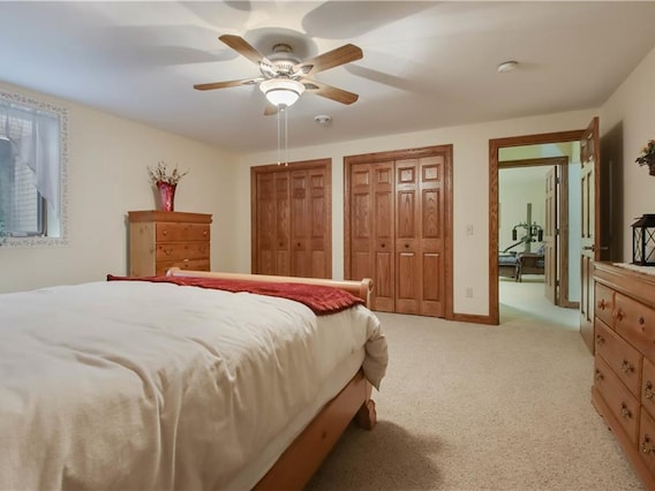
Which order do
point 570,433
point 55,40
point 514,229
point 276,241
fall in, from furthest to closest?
1. point 514,229
2. point 276,241
3. point 55,40
4. point 570,433

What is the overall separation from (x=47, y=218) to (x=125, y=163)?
94 cm

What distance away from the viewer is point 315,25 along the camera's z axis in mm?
2069

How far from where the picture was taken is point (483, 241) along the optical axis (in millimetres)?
4064

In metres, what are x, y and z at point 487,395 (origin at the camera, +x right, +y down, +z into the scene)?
(1.00, 0.95, 2.25)

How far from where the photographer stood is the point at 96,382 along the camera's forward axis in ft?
2.17

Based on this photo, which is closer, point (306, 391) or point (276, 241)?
point (306, 391)

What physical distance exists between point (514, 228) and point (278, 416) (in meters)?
10.2

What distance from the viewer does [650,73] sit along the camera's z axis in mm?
2426

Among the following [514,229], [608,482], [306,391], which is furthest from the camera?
[514,229]

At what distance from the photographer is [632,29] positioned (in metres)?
2.18

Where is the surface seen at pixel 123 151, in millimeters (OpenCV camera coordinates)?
(-2179, -1004, 3664)

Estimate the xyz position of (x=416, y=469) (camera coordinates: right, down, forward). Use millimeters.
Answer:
(387, 977, 1546)

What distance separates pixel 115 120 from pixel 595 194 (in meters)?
4.52

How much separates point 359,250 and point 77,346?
13.2ft

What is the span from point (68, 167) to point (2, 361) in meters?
3.14

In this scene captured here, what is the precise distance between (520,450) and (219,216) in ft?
14.6

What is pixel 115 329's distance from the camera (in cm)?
99

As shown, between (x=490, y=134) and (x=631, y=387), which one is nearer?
(x=631, y=387)

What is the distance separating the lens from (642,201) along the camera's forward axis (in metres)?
2.58

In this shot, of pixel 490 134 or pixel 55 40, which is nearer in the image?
pixel 55 40

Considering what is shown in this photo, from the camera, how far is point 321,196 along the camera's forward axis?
4.92 meters

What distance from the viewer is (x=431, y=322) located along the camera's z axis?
4.08 metres
